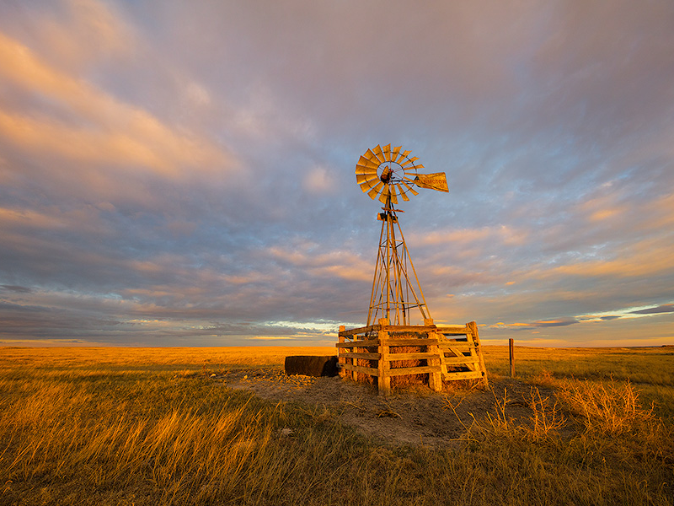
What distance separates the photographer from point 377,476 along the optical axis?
5.21 metres

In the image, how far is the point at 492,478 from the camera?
16.7ft

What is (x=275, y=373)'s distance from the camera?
17.9 m

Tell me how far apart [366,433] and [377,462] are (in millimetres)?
1781

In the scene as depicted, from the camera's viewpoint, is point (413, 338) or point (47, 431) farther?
point (413, 338)

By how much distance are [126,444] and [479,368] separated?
12.0 metres

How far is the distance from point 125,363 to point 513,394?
35992 millimetres

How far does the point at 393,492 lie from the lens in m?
4.66

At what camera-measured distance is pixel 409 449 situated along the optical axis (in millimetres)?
6423

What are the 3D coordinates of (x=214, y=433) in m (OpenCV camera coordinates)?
(-2.41, 3.59, 6.59)

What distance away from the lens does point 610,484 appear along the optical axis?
4868 millimetres

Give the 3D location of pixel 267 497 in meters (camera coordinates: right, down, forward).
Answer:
(-0.95, 3.39, 4.56)

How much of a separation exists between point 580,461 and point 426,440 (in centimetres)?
284

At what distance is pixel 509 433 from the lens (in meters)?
6.84

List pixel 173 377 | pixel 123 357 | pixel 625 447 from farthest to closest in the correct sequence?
pixel 123 357 → pixel 173 377 → pixel 625 447

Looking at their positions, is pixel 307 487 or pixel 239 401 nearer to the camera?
pixel 307 487

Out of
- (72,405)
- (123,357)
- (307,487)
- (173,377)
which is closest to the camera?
(307,487)

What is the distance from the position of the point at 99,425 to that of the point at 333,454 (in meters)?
5.27

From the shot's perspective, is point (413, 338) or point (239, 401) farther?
point (413, 338)

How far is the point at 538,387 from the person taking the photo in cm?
1311

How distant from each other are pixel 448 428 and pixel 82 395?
39.1 feet

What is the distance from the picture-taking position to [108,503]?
4.27 meters

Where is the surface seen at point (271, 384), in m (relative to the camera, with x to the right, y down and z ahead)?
(-2.72, 5.59, 14.01)
